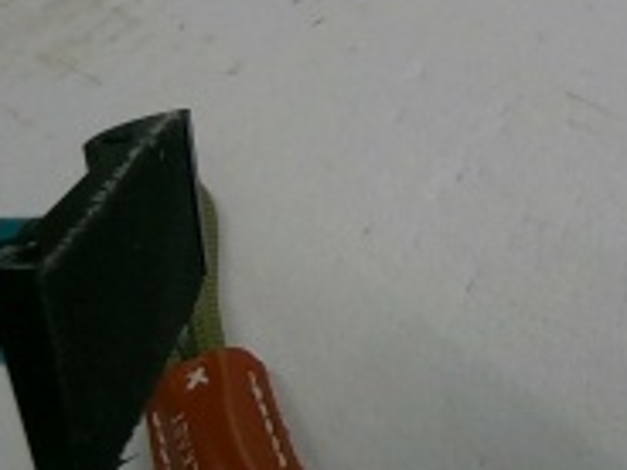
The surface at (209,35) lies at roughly 23.2 cm from the camera.
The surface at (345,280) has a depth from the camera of 16.9 cm.
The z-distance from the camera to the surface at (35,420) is 8.1 cm.
